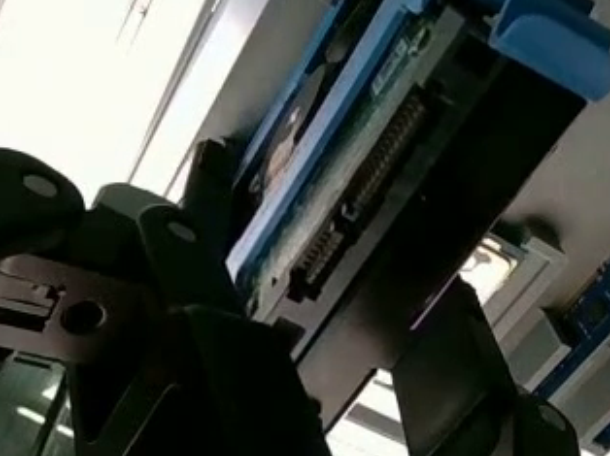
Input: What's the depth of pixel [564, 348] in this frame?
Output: I'd estimate 28.2 cm.
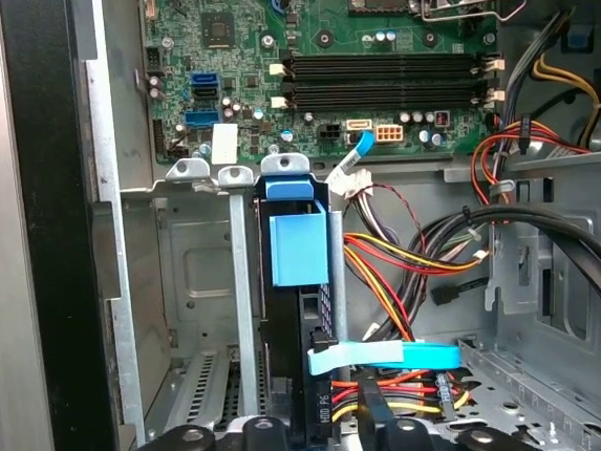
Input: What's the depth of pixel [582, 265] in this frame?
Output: I'd estimate 21.3 cm.
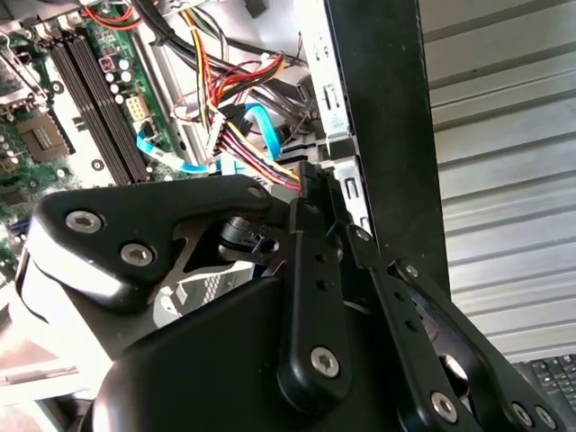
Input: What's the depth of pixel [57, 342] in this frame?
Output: I'd estimate 7.3 cm.
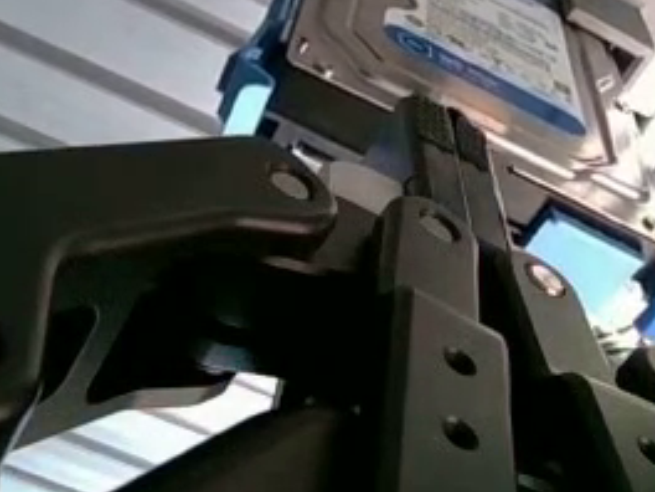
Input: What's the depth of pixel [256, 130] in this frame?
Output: I'd estimate 22.0 cm.
